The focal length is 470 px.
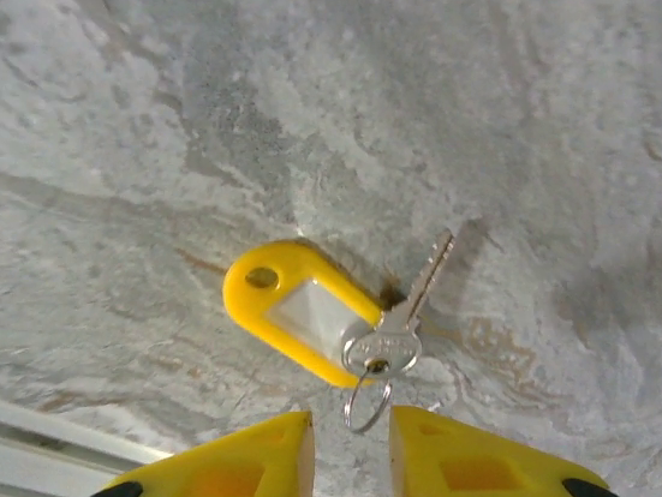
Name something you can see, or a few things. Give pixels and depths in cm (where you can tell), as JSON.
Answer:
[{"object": "yellow key tag", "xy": [292, 307], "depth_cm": 9.6}, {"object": "small ring", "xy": [368, 408]}, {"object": "marble table", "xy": [538, 111], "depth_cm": 7.7}, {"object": "silver key", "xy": [412, 303], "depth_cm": 10.1}]

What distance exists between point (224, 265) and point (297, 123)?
33 millimetres

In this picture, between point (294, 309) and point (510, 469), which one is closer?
point (510, 469)

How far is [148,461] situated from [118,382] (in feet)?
0.125

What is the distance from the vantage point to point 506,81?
0.073 m

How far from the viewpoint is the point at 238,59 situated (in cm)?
6.8

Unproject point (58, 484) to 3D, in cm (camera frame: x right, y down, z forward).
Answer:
(-8.0, 6.9, 13.8)

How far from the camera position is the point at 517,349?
4.57 inches

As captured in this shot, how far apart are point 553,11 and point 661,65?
22 millimetres

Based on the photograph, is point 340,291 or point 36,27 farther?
point 340,291

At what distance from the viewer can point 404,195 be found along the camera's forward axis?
85mm

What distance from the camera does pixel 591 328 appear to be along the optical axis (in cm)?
11.3

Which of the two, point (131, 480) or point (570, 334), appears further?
point (570, 334)

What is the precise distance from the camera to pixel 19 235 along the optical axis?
84 millimetres

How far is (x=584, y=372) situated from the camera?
0.125 meters

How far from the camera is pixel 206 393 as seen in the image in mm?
116

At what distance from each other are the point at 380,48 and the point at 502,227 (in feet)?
0.141

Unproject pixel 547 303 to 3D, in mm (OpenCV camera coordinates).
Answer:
(50, 13, 106)
